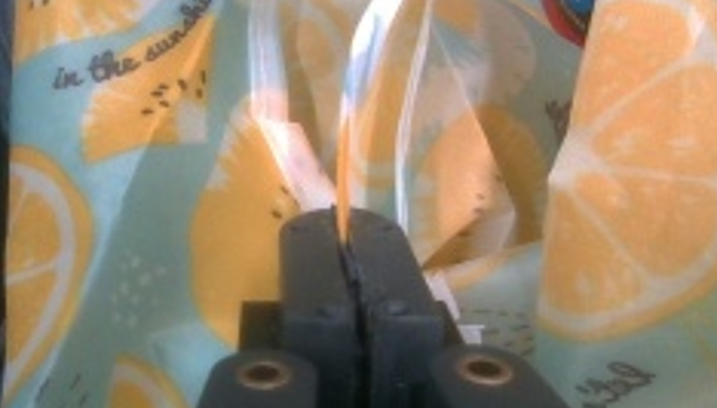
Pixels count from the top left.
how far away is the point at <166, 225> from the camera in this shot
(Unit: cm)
10.4 cm.

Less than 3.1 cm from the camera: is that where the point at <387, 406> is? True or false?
False.

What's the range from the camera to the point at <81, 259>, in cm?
9.8 cm.

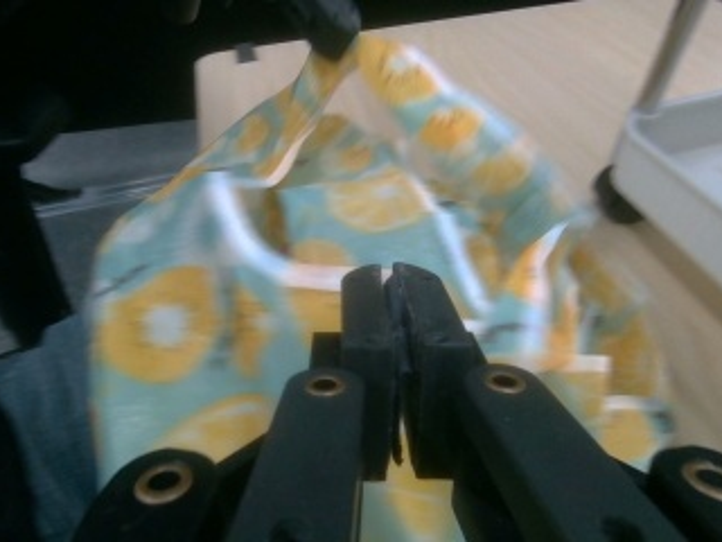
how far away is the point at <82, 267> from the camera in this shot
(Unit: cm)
124.6 cm.

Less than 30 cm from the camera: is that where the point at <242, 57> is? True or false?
False.

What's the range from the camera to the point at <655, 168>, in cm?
25.8 cm.

